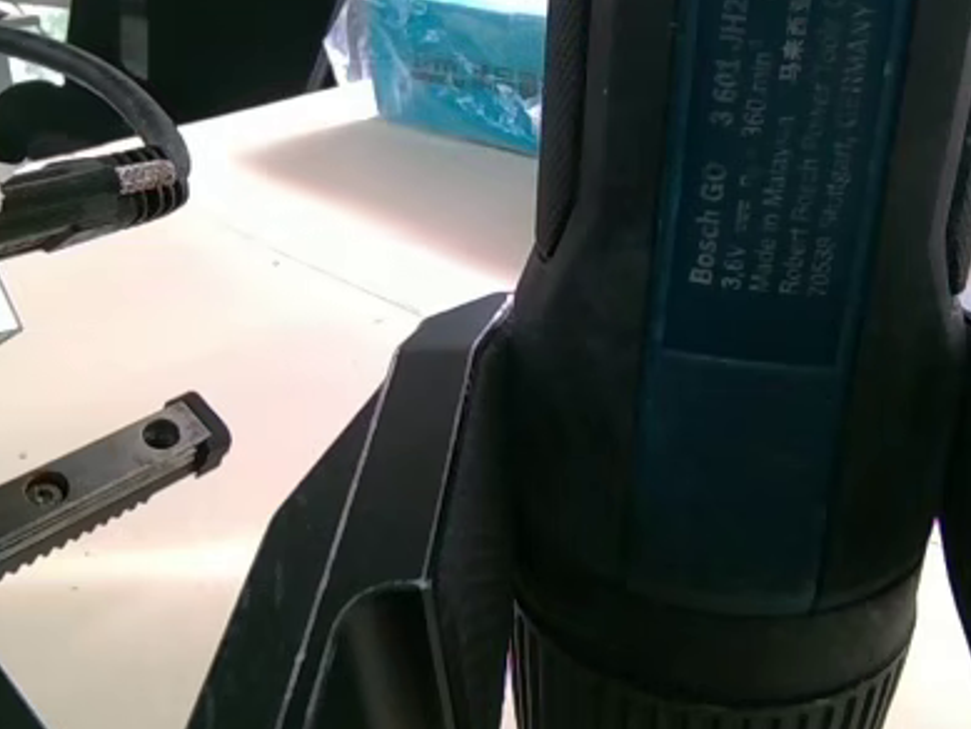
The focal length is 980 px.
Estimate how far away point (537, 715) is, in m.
0.092
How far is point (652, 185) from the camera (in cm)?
6.8
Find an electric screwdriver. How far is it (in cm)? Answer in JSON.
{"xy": [782, 11], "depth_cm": 6.4}
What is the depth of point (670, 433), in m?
0.074
